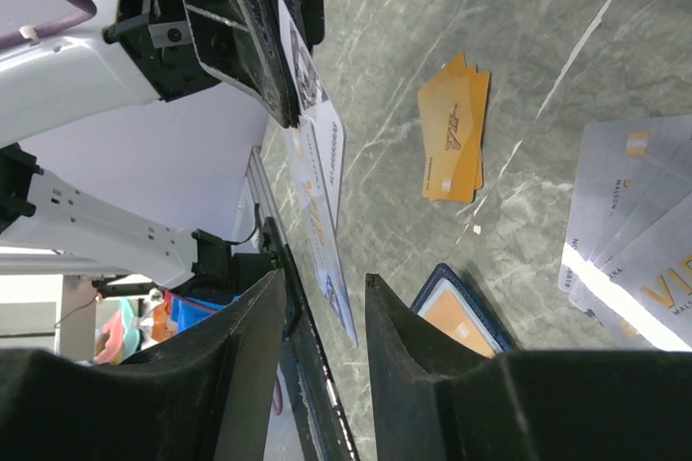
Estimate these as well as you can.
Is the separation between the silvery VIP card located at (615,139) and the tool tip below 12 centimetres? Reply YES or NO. NO.
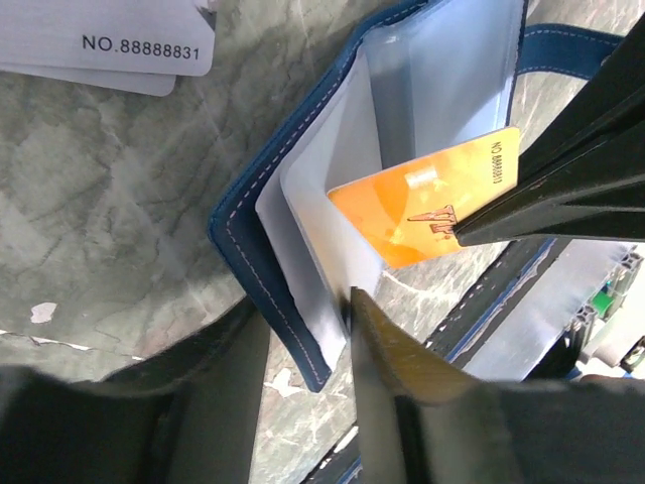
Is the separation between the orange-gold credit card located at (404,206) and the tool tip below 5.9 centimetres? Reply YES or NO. YES.
